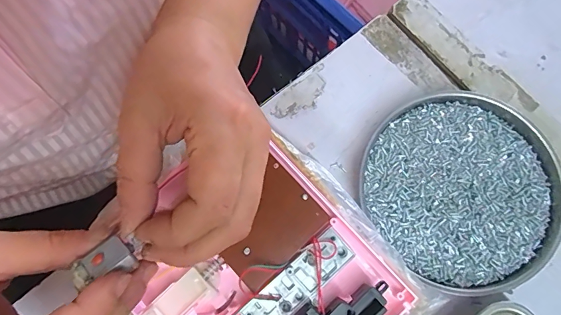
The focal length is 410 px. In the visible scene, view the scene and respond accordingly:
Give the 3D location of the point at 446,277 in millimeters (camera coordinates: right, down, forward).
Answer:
(112, 81, 273)

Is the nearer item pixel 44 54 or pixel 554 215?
pixel 44 54

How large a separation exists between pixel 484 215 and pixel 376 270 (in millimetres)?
91

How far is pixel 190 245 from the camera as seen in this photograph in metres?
0.19

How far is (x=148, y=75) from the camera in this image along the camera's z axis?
0.20 meters

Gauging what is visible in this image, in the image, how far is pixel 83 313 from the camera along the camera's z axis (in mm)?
170

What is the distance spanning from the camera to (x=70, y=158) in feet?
0.95

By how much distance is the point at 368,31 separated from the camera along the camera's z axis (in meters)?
0.33

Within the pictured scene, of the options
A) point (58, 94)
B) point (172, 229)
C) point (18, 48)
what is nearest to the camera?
point (172, 229)

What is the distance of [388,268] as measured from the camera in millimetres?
251

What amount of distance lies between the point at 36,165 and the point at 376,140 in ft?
0.78

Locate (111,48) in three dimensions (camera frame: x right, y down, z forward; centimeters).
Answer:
(-10.0, -6.5, 24.1)

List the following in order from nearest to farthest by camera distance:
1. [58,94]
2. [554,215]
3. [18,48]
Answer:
[18,48] < [58,94] < [554,215]

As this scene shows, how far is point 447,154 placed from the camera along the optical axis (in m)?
0.29

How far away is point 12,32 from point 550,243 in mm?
343

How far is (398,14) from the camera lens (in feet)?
1.06

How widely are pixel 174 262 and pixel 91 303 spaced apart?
0.04m

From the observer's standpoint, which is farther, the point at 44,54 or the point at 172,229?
the point at 44,54

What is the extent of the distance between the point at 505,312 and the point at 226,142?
0.20 meters

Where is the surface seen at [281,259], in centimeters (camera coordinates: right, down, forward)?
(0.1, 6.4, 25.6)

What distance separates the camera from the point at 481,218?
28.4 centimetres

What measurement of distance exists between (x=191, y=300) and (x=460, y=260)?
0.585ft
